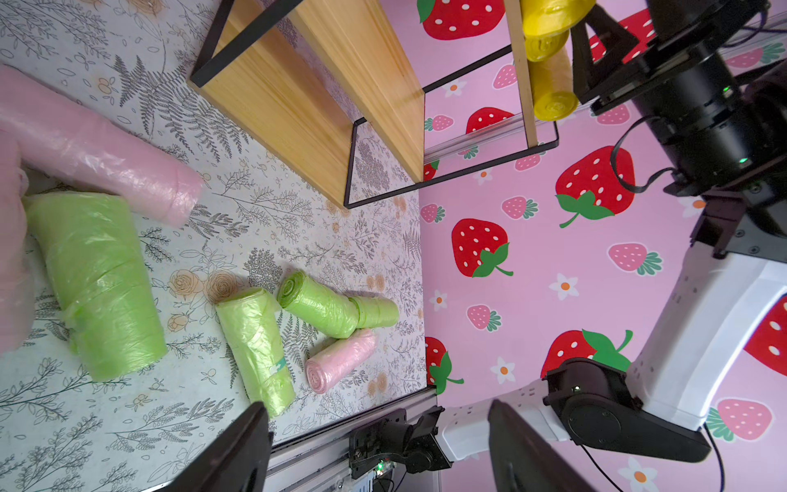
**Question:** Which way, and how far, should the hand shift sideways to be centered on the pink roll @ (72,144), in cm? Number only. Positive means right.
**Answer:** -23.2

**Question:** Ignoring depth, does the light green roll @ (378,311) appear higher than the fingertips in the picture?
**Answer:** yes

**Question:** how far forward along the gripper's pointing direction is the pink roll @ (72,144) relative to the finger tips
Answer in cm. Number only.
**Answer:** 15.6

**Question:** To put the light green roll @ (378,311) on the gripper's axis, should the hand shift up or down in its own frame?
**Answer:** down

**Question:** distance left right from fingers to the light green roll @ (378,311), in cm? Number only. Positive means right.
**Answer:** -1.0

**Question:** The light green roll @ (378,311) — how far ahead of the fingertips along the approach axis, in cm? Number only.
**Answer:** 35.1

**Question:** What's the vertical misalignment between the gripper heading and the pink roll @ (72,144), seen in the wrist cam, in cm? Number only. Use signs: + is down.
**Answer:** -6.5

